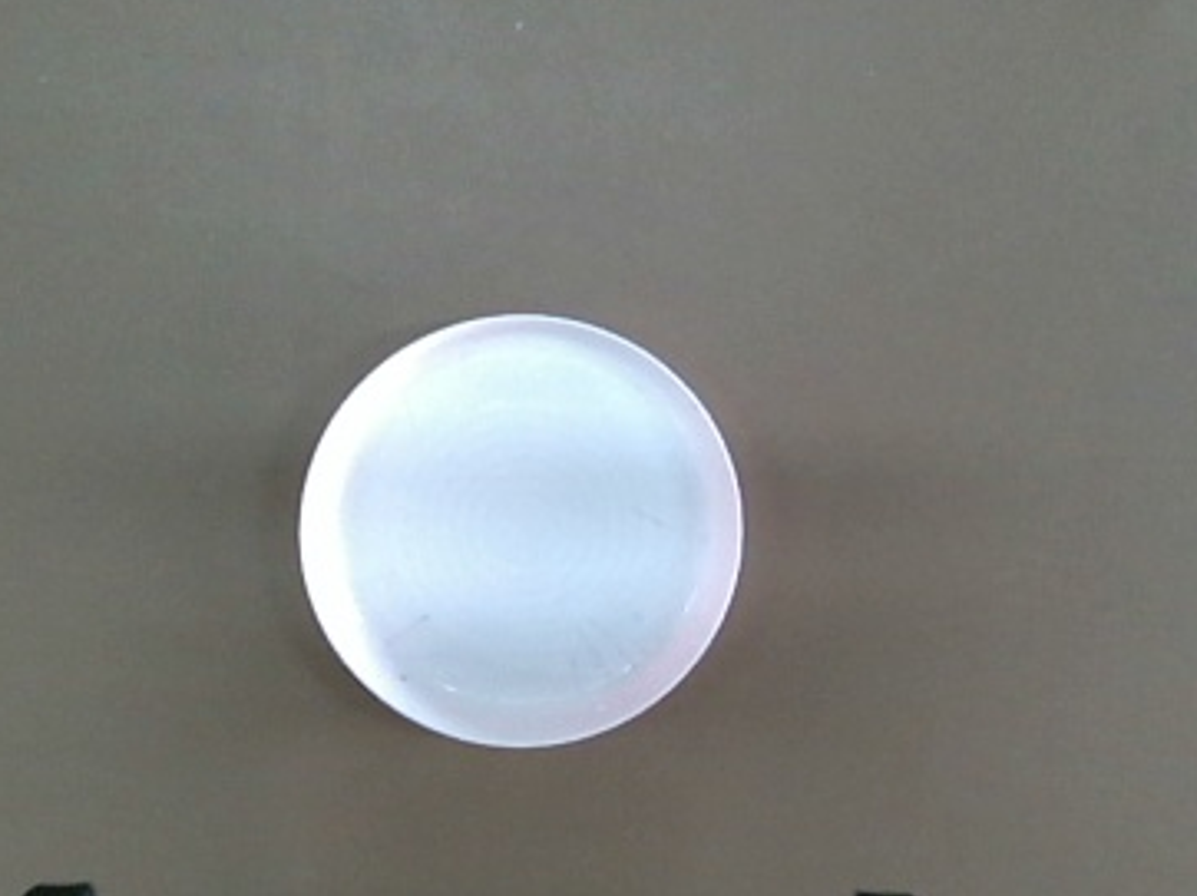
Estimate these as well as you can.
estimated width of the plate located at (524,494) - 18.6 cm
